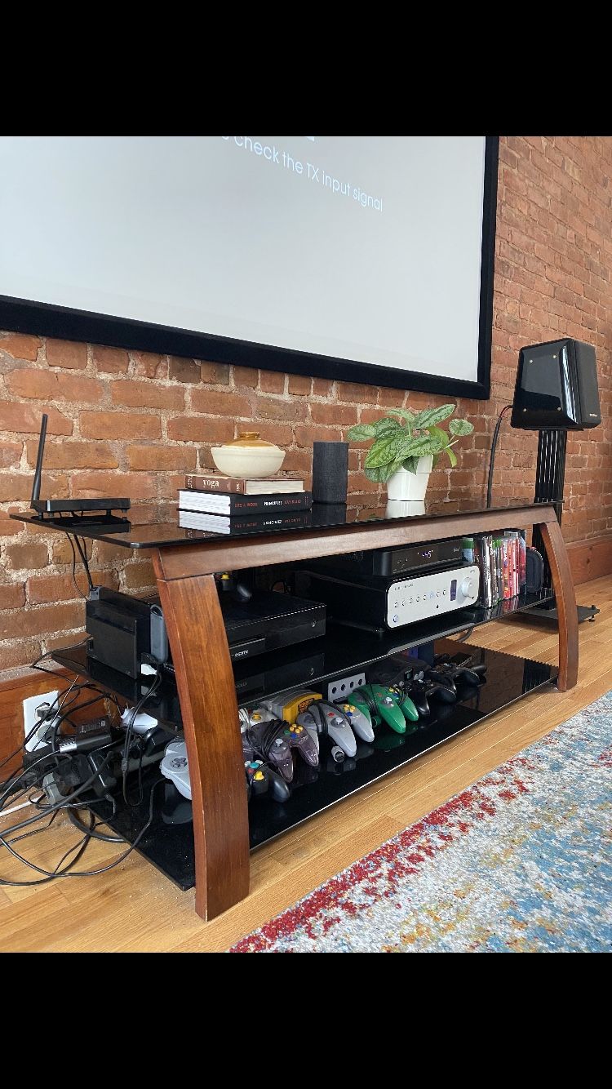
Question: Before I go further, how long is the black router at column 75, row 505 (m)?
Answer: 0.21 m

